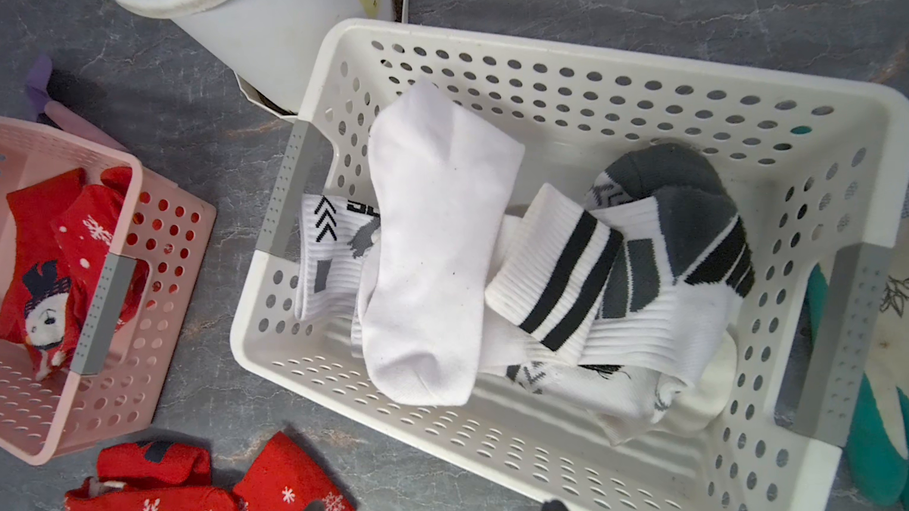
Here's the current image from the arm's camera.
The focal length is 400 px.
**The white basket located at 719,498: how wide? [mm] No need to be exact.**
About 206 mm.

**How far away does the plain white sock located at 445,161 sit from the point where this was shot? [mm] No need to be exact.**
The camera is 230 mm from the plain white sock located at 445,161.

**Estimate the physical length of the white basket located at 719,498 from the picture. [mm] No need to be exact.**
My estimate is 293 mm.

